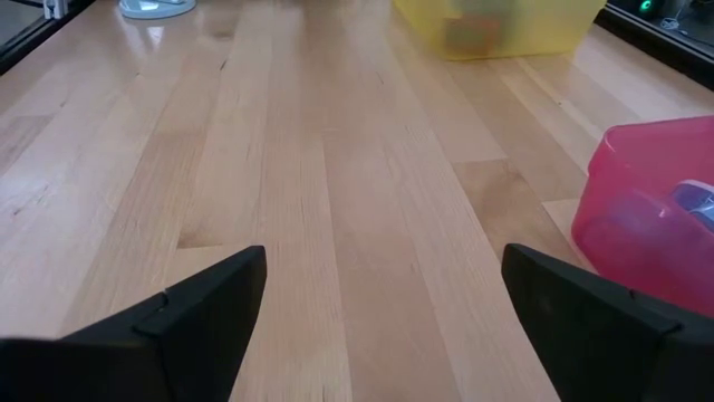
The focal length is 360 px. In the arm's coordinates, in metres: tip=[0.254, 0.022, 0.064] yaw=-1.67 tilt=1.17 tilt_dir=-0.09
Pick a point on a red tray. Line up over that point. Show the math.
Red tray: pixel (658, 212)
Spot straight below the gripper: (382, 372)
Offset right in the image: about 0.121 m
Offset up in the image: about 0.044 m
Image right, in the arm's axes = (cos(yaw), sin(yaw)) = (cos(-1.67), sin(-1.67)) = (-0.099, -0.995)
Image up, in the arm's axes = (-sin(yaw), cos(yaw)) = (0.995, -0.099)
Move = offset right * image right + offset up * image up = 0.121 * (-0.099, -0.995) + 0.044 * (0.995, -0.099) = (0.032, -0.125) m
Target = tip + move = (0.254, 0.022) + (0.032, -0.125) = (0.286, -0.103) m
Distance to move = sqrt(0.032^2 + (-0.125)^2) = 0.129 m
Already lined up (within 0.02 m)? 0.129 >= 0.02, so no
